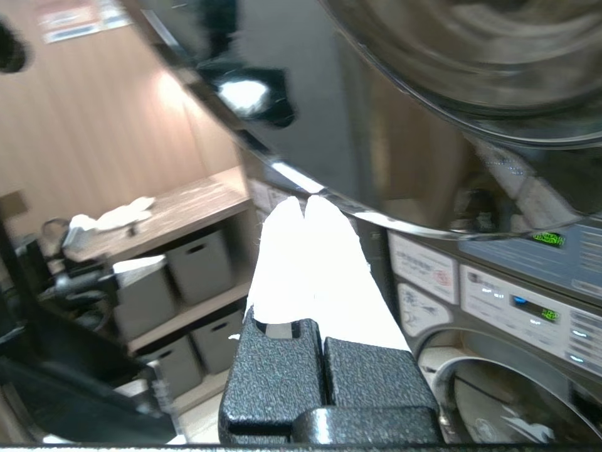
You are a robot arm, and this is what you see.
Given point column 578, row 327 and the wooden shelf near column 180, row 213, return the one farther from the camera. wooden shelf near column 180, row 213
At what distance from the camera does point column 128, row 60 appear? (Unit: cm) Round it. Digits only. 182
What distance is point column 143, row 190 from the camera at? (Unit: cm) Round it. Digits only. 206
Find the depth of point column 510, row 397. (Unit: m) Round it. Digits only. 0.81
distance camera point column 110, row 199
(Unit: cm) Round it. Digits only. 198
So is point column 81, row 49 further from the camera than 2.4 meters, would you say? No
